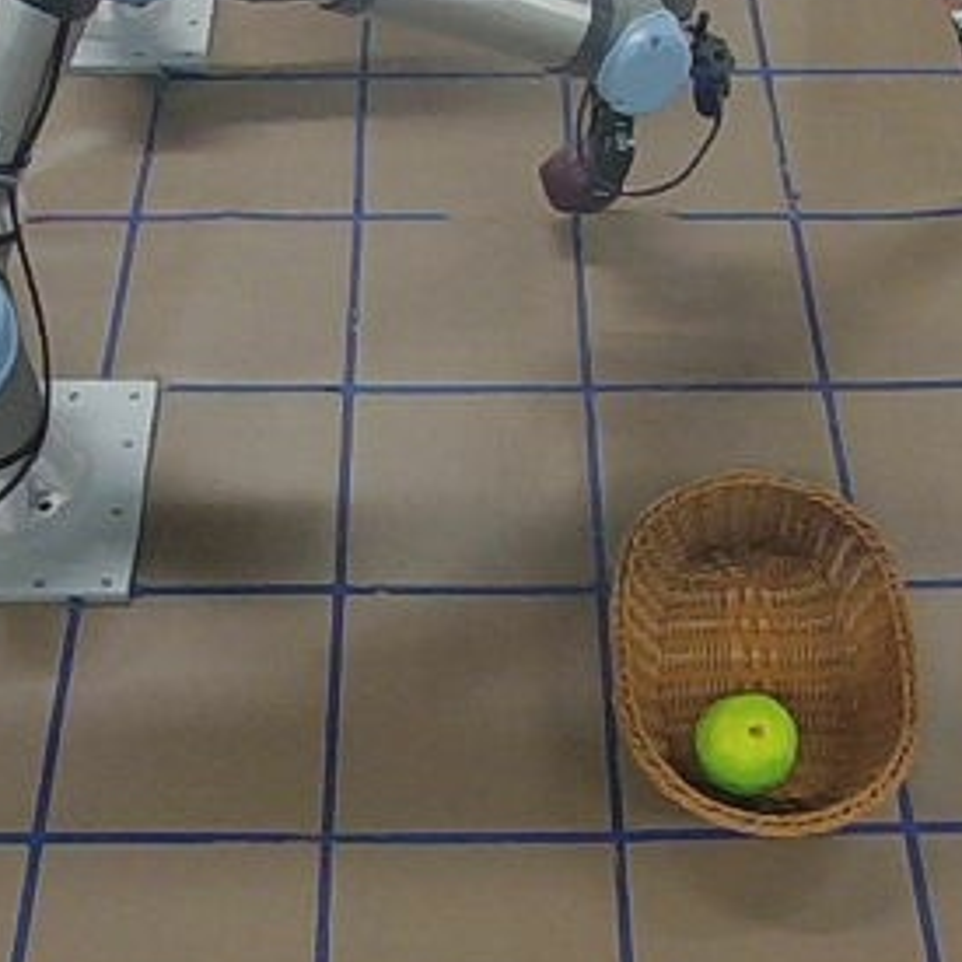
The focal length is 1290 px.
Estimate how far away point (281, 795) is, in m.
1.08
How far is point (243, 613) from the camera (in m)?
1.17
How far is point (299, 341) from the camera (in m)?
1.33
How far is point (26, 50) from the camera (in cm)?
98.7
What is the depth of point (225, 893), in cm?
103.9
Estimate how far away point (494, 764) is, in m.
1.09
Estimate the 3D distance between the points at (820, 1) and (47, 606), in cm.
121.5
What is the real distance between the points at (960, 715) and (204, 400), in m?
0.78
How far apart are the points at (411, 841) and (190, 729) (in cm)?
21.9
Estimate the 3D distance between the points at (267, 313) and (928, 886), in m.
0.85
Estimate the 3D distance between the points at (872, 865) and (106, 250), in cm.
100.4
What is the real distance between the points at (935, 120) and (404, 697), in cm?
96.2
